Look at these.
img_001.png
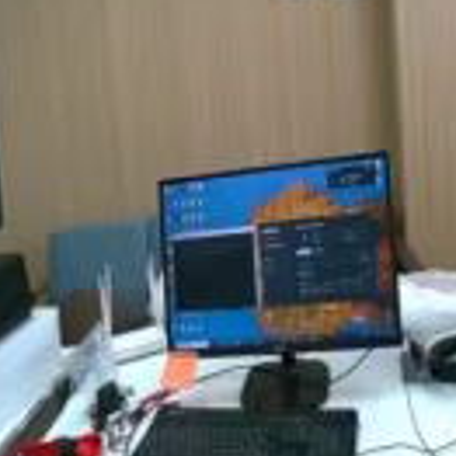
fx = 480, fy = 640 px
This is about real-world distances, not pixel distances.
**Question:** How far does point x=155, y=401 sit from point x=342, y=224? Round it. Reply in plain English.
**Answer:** Straight-line distance, point x=342, y=224 to point x=155, y=401: 0.6 m.

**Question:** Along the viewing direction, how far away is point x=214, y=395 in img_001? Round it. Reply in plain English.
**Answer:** Point x=214, y=395 in img_001 has a depth from the camera of 1.2 m.

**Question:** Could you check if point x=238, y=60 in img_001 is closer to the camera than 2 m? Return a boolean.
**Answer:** False

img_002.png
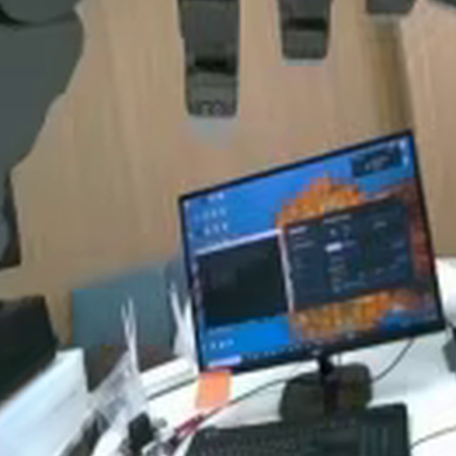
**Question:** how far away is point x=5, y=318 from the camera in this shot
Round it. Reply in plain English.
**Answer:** The estimated depth of point x=5, y=318 from the camera is 1.2 m.

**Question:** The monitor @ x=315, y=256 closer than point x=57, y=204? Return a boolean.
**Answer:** True

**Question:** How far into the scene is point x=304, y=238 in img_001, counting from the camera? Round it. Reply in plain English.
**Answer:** In camera coordinates, point x=304, y=238 in img_001 has a depth of 1.1 m.

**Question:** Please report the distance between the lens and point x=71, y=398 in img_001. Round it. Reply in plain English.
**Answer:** From where the picture was taken, point x=71, y=398 in img_001 is about 1.3 m away.

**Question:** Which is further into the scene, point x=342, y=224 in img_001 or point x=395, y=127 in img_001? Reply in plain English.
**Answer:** Measured from the camera, the farther of point x=342, y=224 in img_001 and point x=395, y=127 in img_001 is point x=395, y=127 in img_001.

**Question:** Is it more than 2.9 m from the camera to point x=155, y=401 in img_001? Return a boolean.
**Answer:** False

